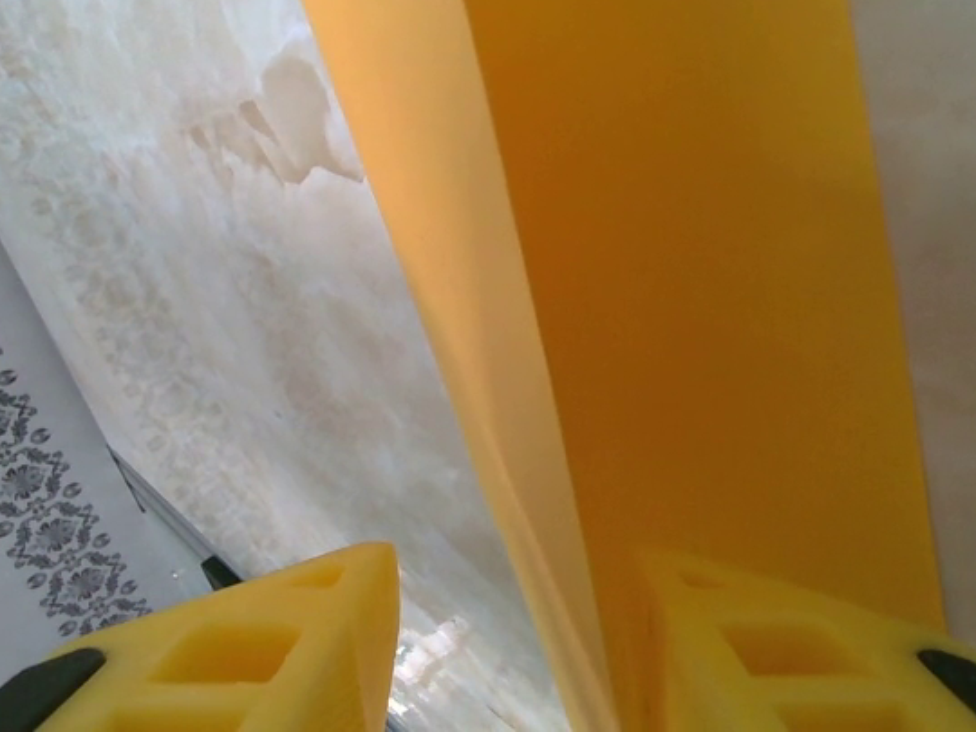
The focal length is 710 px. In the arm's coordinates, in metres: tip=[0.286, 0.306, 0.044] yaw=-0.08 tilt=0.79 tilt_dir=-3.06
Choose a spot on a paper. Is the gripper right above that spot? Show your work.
Paper: at (689, 225)
Where the gripper would land: (648, 455)
Gap right in the image ≈ 0.001 m
Gap up in the image ≈ 0.040 m
Image right, in the arm's axes = (cos(yaw), sin(yaw)) = (cos(-0.08), sin(-0.08)) = (0.997, -0.080)
Image up, in the arm's axes = (-sin(yaw), cos(yaw)) = (0.080, 0.997)
Move = gap right * image right + gap up * image up = 0.001 * (0.997, -0.080) + 0.040 * (0.080, 0.997) = (0.004, 0.040) m
Goal = tip + move = (0.286, 0.306) + (0.004, 0.040) = (0.290, 0.346) m
Length of the move = sqrt(0.004^2 + 0.040^2) = 0.040 m
Lined up (within 0.02 m)? 0.040 >= 0.02, so no
